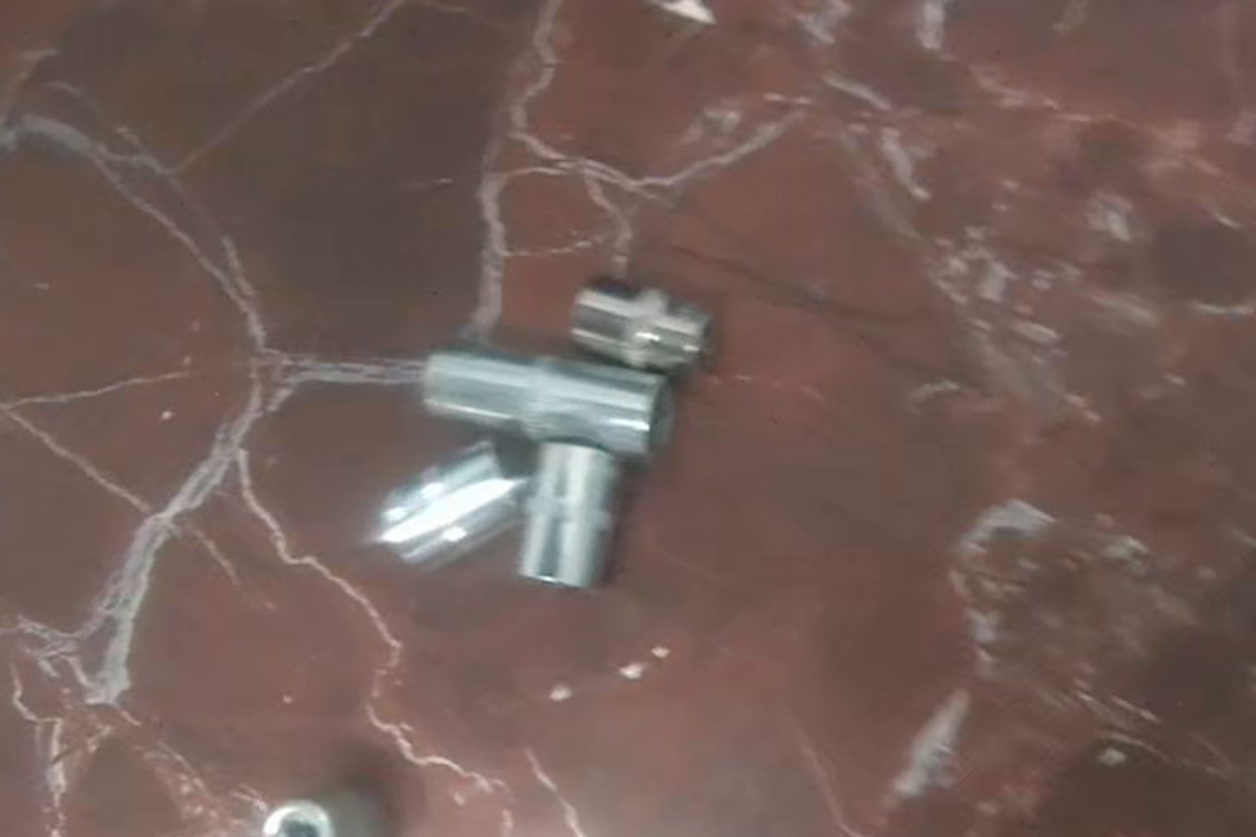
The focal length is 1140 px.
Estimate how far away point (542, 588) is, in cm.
23.4
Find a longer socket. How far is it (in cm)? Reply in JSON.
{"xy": [534, 394], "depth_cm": 22.2}
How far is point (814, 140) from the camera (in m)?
0.23
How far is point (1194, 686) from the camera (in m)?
0.20
